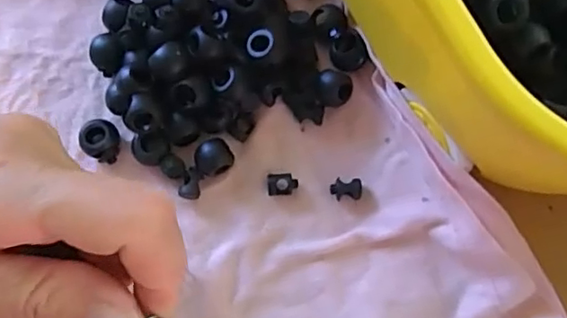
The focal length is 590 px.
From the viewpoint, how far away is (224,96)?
0.738 ft

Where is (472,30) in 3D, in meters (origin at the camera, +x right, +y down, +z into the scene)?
(0.045, -0.031, 0.140)

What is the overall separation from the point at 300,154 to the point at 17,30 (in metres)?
0.13

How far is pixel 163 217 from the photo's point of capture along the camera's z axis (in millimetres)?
151

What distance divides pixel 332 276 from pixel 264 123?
0.07 meters

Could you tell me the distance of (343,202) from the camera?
0.24 metres

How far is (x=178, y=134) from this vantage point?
23.1 centimetres

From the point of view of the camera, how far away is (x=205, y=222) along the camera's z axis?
23.7 cm

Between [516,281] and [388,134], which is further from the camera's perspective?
[388,134]

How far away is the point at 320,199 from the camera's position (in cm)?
24.0

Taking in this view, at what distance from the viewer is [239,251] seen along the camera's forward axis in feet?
0.77

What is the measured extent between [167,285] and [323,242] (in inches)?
3.57

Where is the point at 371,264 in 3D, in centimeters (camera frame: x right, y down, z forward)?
(3.5, 4.2, 23.4)

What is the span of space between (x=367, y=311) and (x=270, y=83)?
0.10 m

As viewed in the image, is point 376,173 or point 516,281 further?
point 376,173

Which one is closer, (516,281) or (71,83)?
(516,281)

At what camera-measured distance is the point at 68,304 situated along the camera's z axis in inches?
6.20

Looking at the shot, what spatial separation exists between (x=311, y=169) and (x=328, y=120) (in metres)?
0.02

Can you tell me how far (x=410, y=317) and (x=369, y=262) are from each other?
0.03 m

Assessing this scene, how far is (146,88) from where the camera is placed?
224 millimetres

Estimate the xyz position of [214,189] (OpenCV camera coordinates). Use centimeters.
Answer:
(-2.8, 1.3, 23.9)
